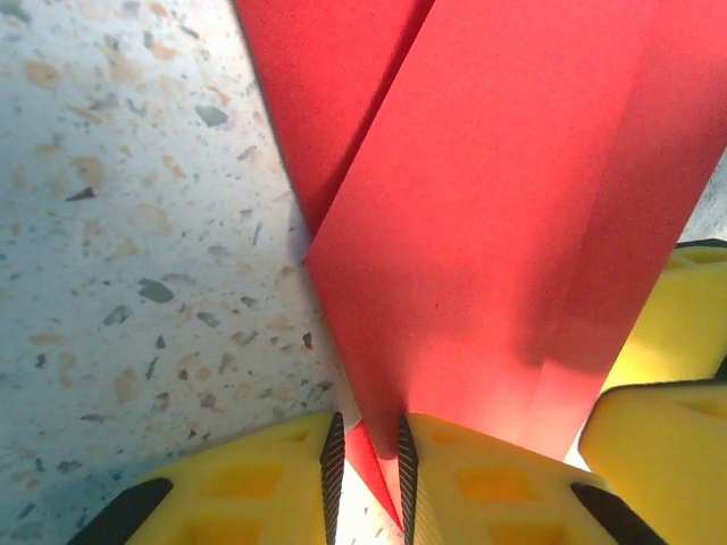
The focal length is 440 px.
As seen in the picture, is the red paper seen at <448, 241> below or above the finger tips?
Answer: above
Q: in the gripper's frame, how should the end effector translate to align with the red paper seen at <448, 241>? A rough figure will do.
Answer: 15 mm right, 39 mm up
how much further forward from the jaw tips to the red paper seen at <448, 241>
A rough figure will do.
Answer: 11 mm
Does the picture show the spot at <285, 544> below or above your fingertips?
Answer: below
